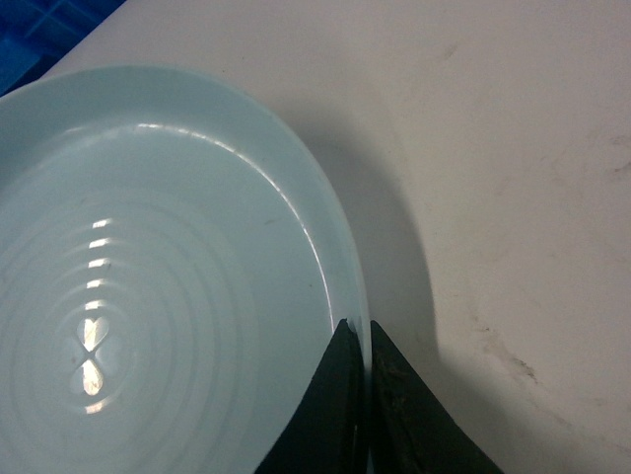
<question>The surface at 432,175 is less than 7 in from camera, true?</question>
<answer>Yep</answer>
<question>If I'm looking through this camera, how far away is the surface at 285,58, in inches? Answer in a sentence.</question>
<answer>Along the camera's viewing axis, the surface at 285,58 is 5.5 in out.</answer>
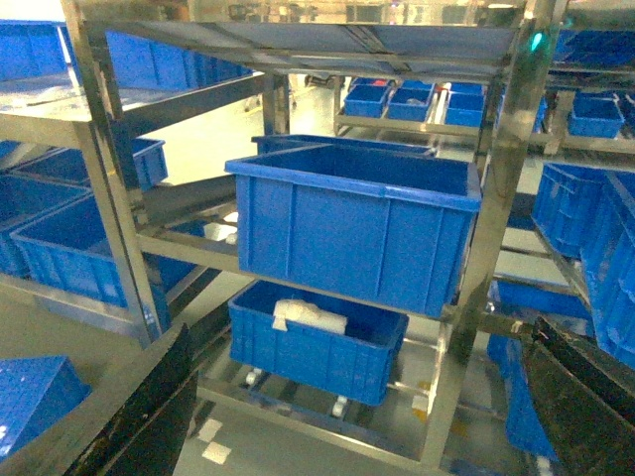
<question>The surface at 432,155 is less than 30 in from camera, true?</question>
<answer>Nope</answer>
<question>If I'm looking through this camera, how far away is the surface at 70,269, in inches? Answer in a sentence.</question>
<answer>Along the camera's viewing axis, the surface at 70,269 is 41.4 in out.</answer>
